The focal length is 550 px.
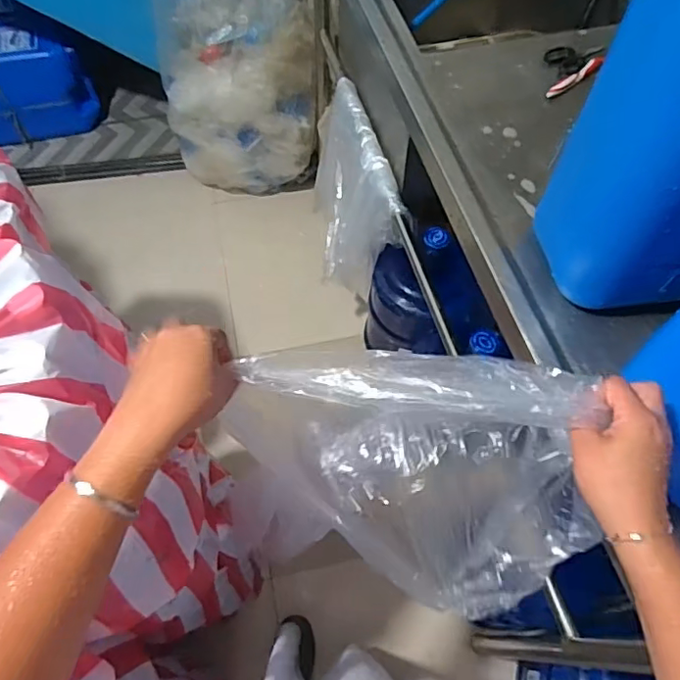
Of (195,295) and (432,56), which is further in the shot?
(195,295)

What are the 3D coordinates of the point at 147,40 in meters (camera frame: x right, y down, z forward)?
(-0.534, -0.830, 1.526)

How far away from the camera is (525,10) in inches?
53.80

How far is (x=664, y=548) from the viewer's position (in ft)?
1.21

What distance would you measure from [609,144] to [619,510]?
33.3 cm

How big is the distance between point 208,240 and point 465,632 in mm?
1334

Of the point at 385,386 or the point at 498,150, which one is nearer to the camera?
the point at 385,386

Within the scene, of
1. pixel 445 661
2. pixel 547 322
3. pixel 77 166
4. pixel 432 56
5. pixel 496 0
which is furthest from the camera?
pixel 77 166

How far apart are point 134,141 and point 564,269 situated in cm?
184.9

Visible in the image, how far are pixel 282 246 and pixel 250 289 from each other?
19.6 cm

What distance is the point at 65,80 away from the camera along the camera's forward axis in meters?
1.84

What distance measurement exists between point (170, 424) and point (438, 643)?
1146 mm

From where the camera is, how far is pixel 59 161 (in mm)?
1948

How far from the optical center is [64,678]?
1.049 feet

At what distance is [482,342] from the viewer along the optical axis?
106.1 centimetres

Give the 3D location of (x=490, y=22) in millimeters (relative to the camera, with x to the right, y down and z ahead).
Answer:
(389, -822, 1421)

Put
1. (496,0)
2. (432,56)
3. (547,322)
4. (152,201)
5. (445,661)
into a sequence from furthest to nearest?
(152,201)
(496,0)
(445,661)
(432,56)
(547,322)

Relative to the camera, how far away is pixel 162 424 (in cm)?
36.6

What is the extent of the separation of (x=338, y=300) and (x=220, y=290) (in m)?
0.42

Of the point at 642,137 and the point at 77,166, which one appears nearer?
the point at 642,137

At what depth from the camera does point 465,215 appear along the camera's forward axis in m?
0.72

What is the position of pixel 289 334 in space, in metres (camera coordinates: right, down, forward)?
(-0.155, -0.017, 1.685)

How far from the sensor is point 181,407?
38.0cm
